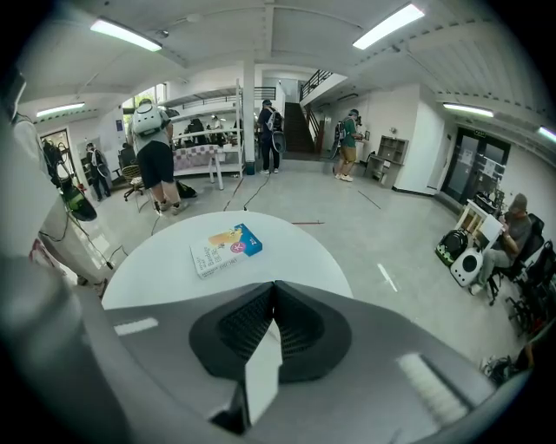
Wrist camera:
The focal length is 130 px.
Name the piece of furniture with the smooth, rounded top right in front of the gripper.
A table
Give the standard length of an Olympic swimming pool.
An Olympic swimming pool is 50 metres long.
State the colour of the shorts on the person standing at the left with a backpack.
The shorts are dark, close to black.
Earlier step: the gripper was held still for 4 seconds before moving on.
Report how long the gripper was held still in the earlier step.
4 seconds
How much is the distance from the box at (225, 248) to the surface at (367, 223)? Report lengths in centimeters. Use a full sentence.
The segment joining the box at (225, 248) and the surface at (367, 223) has a length of 174.7 centimeters.
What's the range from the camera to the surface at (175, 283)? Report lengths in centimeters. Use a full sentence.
Measured from the camera, the surface at (175, 283) is 19.3 centimeters away.
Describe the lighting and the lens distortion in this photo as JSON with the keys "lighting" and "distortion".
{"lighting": "bright indoor ceiling lights", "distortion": "strong wide-angle fisheye"}
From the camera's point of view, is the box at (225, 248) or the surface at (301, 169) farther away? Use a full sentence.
Of the surface at (301, 169) and the box at (225, 248), the more distant from the viewpoint is the surface at (301, 169).
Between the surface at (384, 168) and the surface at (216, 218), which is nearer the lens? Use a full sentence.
In the depth comparison of the surface at (216, 218) and the surface at (384, 168), the closer one is the surface at (216, 218).
